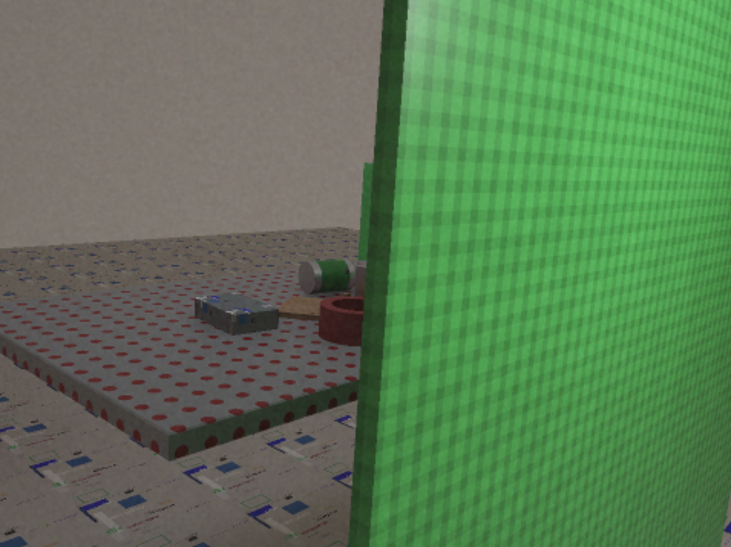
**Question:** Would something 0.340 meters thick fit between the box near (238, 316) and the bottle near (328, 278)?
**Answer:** no

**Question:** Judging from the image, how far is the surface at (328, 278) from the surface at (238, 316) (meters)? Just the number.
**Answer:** 0.310

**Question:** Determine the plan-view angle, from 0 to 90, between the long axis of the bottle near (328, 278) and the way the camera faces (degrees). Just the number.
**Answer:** 54

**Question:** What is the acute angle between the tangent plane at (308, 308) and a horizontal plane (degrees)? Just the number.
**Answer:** 2

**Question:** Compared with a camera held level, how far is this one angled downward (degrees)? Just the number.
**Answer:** 11

